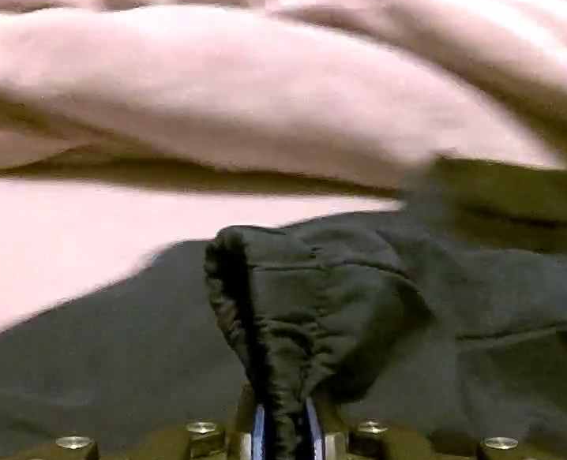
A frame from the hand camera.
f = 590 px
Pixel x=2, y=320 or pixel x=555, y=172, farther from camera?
I'd go with pixel x=555, y=172.
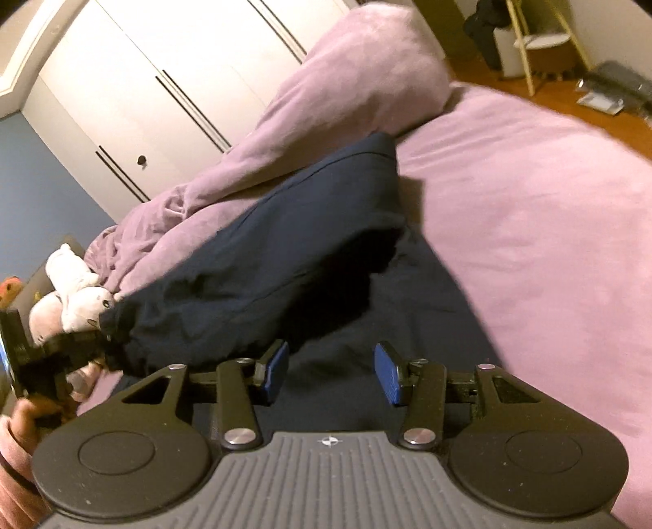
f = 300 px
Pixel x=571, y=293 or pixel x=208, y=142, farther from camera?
I'd go with pixel x=208, y=142.
